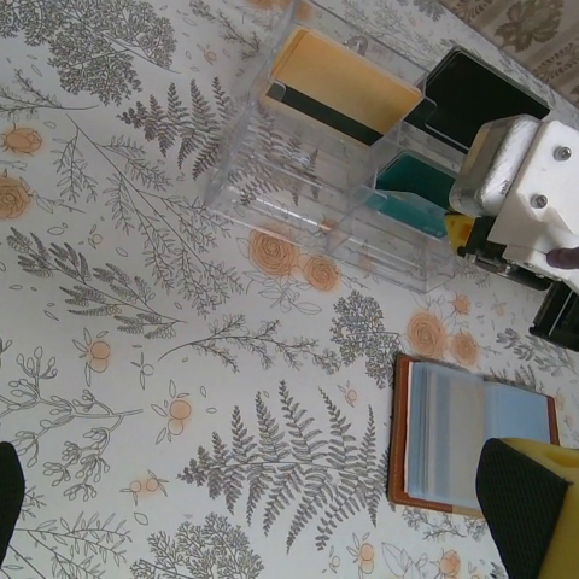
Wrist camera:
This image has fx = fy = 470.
Q1. Please tell me the depth of the gold card as seen from the camera. [metres] Return JSON.
A1. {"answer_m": 0.29}

Q2. How much jaw opening does the gold card require? [metres] Return JSON.
A2. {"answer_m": 0.05}

